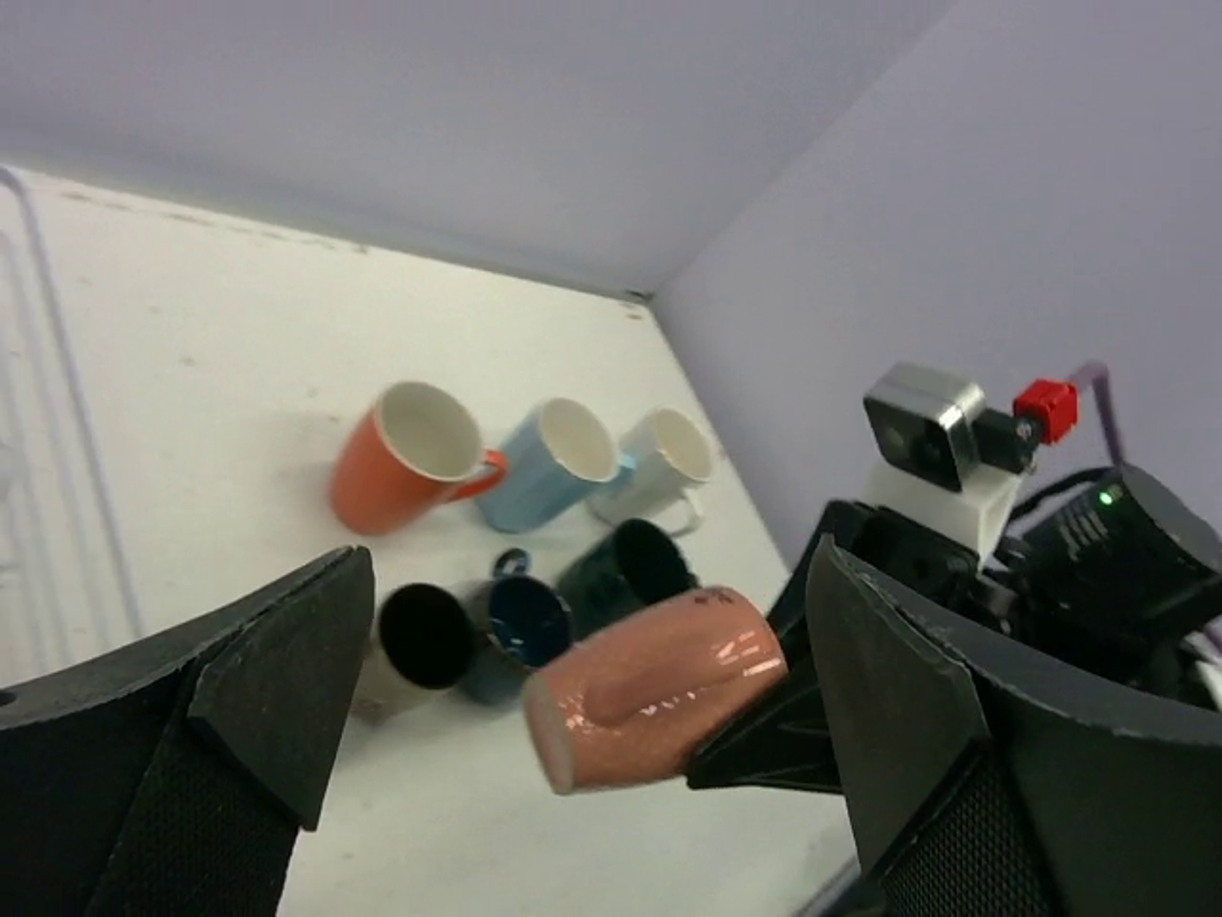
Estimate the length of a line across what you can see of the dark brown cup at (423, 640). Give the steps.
True size ≈ 7.3 cm
Endpoints: (405, 709), (438, 589)
Apparent size = sqrt((438 - 405)^2 + (709 - 589)^2) = 124 px
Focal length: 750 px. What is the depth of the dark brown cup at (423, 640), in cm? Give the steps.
Distance = focal length * true size / apparent size = 750 * 7.3 / 124 = 44.2 cm
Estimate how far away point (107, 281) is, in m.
0.517
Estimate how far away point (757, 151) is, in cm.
91.2
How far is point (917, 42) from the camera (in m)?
0.860
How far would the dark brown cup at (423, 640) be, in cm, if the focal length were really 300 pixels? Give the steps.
Distance = focal length * true size / apparent size = 300 * 7.3 / 124 = 17.7 cm
